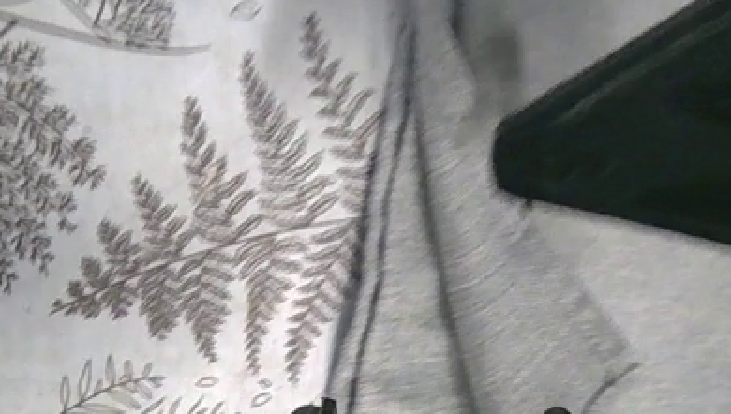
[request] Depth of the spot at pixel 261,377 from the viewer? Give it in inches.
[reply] About 8.1 in
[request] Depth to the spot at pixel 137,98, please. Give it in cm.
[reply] About 18.1 cm
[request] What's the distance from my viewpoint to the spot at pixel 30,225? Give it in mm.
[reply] About 171 mm
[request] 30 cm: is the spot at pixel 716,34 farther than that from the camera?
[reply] No
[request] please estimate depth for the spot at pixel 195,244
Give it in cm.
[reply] About 19.2 cm
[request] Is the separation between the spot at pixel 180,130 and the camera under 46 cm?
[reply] Yes
